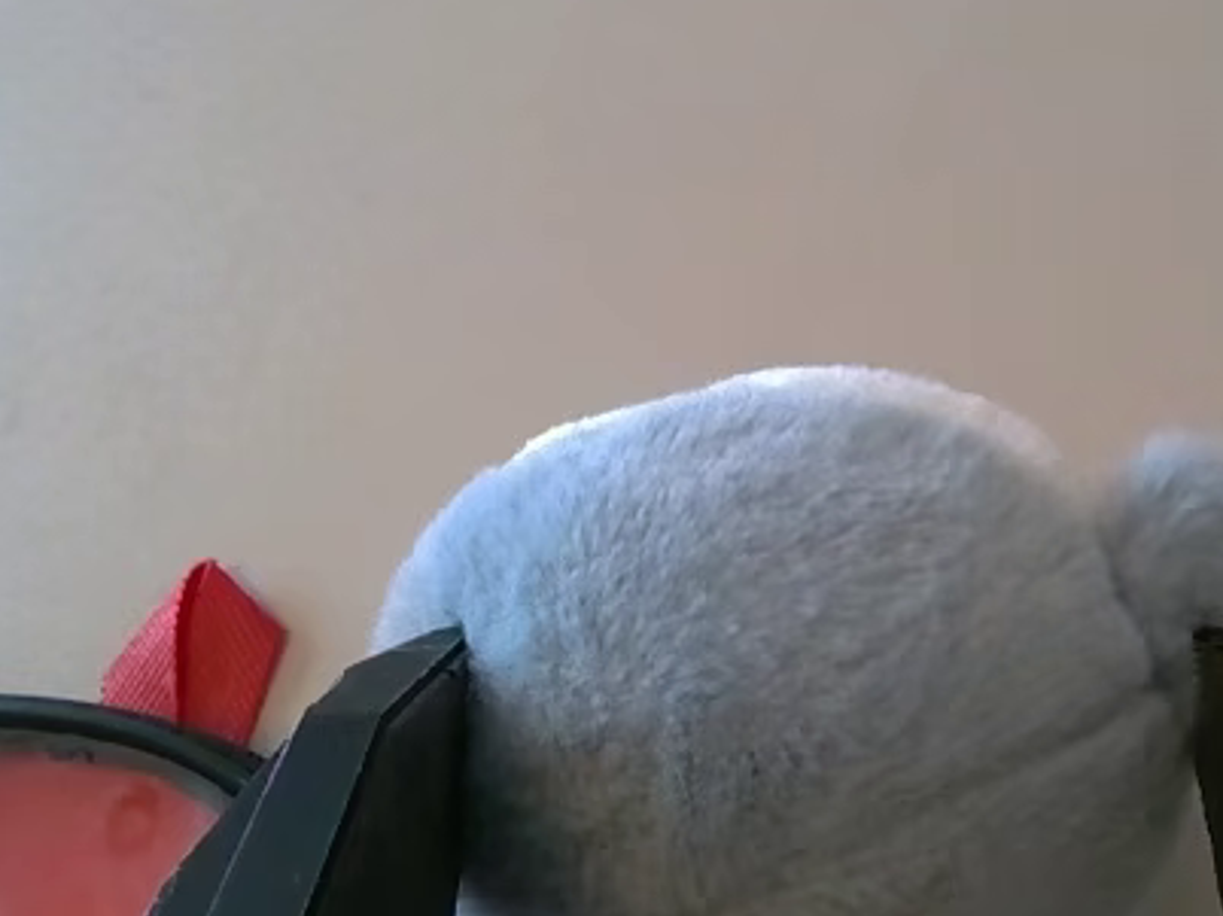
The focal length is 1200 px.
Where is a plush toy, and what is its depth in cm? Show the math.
Position in the image: (786, 698)
Opposite edges: (469, 812), (1192, 644)
Size in pixels = sqrt((1192 - 469)**2 + (812 - 644)**2) = 742 px
True size ~ 7.5 cm
Distance = focal length * true size / size in pixels = 1200 * 7.5 / 742 = 12.1 cm
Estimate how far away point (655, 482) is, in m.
0.12
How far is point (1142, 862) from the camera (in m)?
0.12
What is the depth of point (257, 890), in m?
0.08
